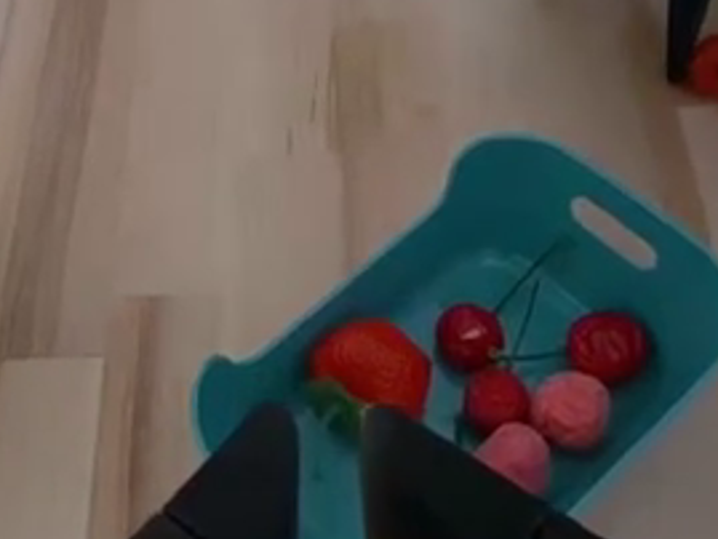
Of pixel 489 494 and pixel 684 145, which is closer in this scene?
pixel 489 494

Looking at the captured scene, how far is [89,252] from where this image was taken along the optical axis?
0.343 metres

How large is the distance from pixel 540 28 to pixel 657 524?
222mm

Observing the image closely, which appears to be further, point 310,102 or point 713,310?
point 310,102

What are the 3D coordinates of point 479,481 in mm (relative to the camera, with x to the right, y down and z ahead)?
(11, 20, 83)

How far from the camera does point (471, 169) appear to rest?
0.310 metres

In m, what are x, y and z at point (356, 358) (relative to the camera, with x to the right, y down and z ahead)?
(-0.002, 0.029, 0.285)

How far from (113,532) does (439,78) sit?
0.234 meters

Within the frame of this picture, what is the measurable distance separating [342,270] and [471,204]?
5.6cm

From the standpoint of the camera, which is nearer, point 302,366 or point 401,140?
point 302,366

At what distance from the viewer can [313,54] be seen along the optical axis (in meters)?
0.398

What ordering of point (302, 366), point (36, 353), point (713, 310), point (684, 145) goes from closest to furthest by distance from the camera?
1. point (713, 310)
2. point (302, 366)
3. point (36, 353)
4. point (684, 145)

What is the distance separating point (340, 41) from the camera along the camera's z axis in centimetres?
40.1

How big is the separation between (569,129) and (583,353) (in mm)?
112

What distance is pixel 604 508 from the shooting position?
0.293 meters

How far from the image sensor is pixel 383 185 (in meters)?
0.360

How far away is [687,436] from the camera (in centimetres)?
30.6

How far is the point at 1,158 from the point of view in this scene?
368 millimetres

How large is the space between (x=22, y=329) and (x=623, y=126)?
25.7 centimetres

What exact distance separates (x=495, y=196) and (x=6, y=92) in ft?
0.755

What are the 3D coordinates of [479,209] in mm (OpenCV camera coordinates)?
(42, -21, 322)

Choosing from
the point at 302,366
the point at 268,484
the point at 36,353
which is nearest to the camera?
the point at 268,484

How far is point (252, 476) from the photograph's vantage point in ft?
0.267
